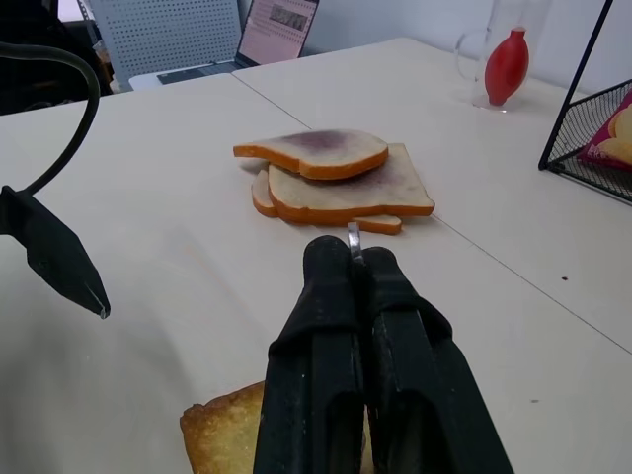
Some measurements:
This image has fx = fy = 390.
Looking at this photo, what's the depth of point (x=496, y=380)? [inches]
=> 9.0
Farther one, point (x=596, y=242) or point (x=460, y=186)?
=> point (x=460, y=186)
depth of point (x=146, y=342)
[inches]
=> 9.9
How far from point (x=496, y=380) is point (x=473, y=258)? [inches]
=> 4.2
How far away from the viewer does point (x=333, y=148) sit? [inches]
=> 14.4
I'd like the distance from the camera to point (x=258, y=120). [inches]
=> 20.6
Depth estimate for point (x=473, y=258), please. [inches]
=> 12.1
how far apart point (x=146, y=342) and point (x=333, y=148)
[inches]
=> 9.0
